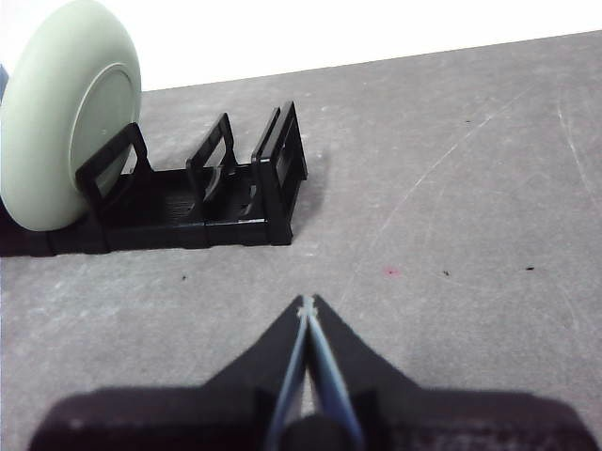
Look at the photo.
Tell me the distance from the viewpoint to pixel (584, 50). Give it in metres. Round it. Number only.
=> 0.60
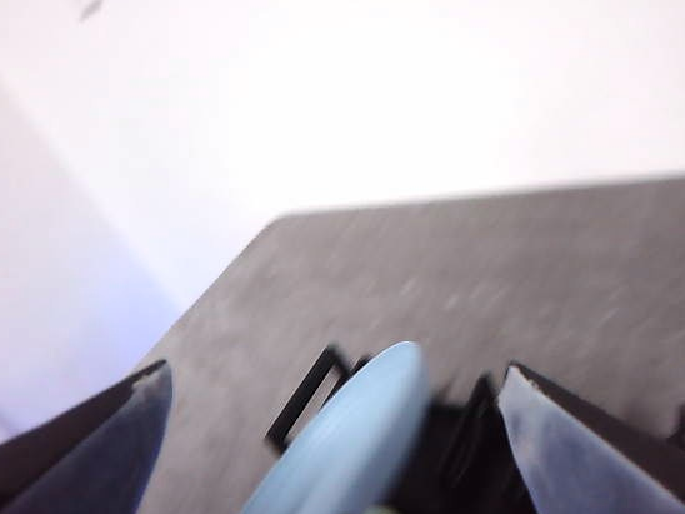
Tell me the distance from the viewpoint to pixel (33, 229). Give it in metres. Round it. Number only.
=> 1.31
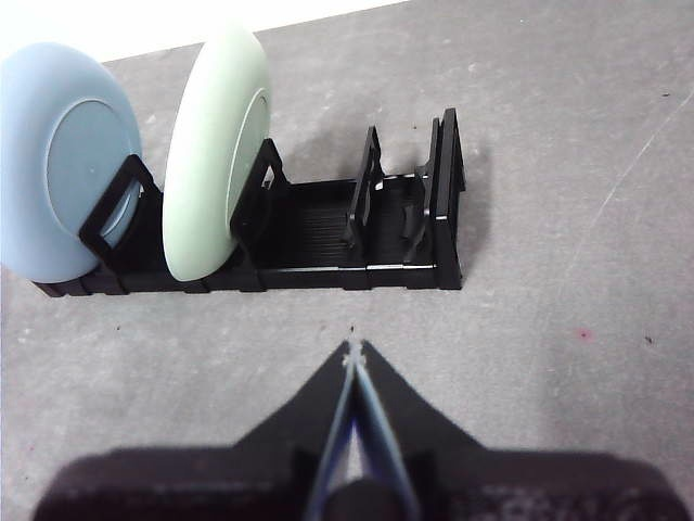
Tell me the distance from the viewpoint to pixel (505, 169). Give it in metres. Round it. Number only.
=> 0.44
